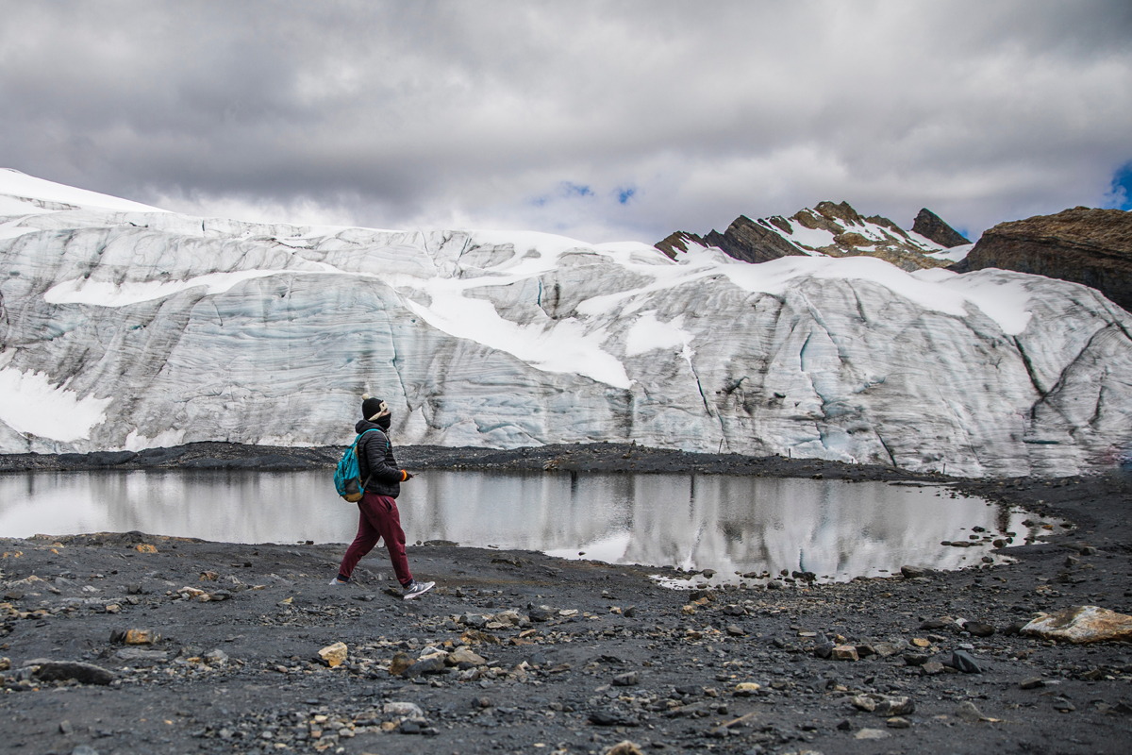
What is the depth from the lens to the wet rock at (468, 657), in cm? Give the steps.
Edge pixels: (448, 654), (485, 664)
Real size parallel to the image plane ≈ 24.3 cm
Size in pixels = √((485 - 448)² + (664 - 654)²) = 38 px
Focal length ≈ 720 px
Depth = focal length × real size / size in pixels = 720 × 24.3 / 38 = 460.4 cm
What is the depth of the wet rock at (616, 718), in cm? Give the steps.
Edge pixels: (588, 719), (638, 720)
Real size parallel to the image plane ≈ 24.6 cm
Size in pixels = √((638 - 588)² + (720 - 719)²) = 50 px
Depth = focal length × real size / size in pixels = 720 × 24.6 / 50 = 354.2 cm
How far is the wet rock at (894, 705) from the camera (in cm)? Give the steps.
Edge pixels: (875, 706), (914, 706)
Real size parallel to the image plane ≈ 19.7 cm
Size in pixels = 914 - 875 = 39 px
Depth = focal length × real size / size in pixels = 720 × 19.7 / 39 = 363.7 cm
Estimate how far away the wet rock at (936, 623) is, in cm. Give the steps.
Edge pixels: (920, 624), (956, 624)
Real size parallel to the image plane ≈ 29.2 cm
Size in pixels = 956 - 920 = 36 px
Depth = focal length × real size / size in pixels = 720 × 29.2 / 36 = 584.0 cm
